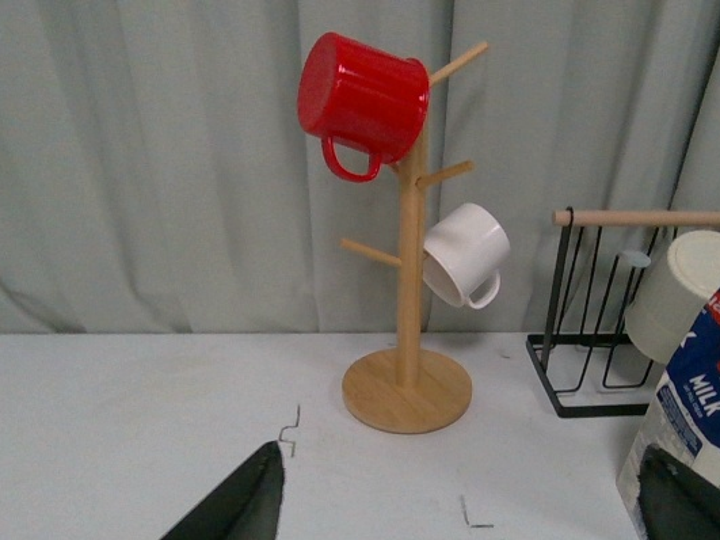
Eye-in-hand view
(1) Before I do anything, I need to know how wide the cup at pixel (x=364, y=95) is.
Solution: 88 millimetres
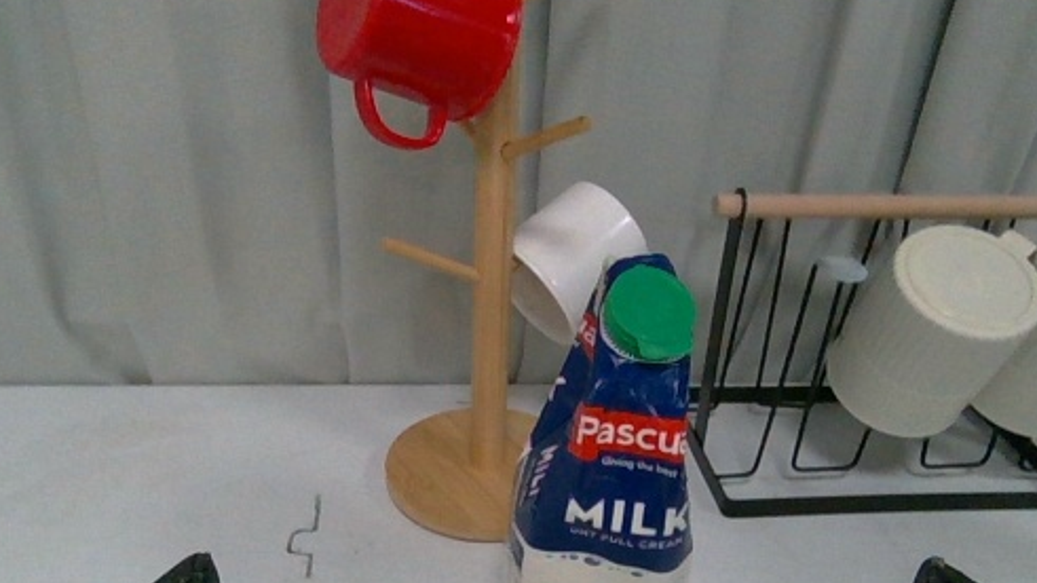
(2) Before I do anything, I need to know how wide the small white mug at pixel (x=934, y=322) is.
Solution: 78 millimetres
